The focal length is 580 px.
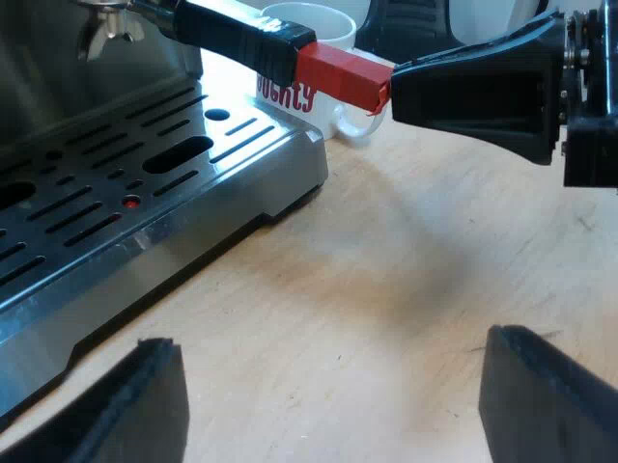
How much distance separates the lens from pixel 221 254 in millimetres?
401

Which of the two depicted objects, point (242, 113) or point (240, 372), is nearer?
point (240, 372)

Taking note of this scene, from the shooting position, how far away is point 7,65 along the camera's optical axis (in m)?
0.342

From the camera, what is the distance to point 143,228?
12.94 inches

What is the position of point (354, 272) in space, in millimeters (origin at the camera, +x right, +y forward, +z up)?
(26, 403, -18)

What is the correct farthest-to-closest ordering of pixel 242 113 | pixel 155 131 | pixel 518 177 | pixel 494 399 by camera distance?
pixel 518 177 > pixel 242 113 > pixel 155 131 > pixel 494 399

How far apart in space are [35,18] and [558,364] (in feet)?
1.161

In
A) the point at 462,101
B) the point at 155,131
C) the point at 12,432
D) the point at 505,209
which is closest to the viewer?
the point at 462,101

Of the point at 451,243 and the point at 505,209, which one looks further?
the point at 505,209

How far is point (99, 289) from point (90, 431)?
0.235m

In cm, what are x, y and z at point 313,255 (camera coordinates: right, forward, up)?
(-0.3, 41.2, -0.6)

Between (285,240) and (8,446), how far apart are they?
8.32 inches

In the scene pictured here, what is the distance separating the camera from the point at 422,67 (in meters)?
0.240

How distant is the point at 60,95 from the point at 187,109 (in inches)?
3.38

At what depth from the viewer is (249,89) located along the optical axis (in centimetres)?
58.2

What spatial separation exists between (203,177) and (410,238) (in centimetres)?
16.2

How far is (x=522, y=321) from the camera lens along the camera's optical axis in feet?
1.267

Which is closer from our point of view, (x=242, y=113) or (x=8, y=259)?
(x=8, y=259)

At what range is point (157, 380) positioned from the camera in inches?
4.00

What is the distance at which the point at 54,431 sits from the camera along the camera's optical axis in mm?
83

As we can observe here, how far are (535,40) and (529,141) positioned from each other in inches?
1.46

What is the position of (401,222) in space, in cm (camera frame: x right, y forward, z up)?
(6.5, 45.2, 1.9)

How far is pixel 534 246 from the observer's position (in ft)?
1.470
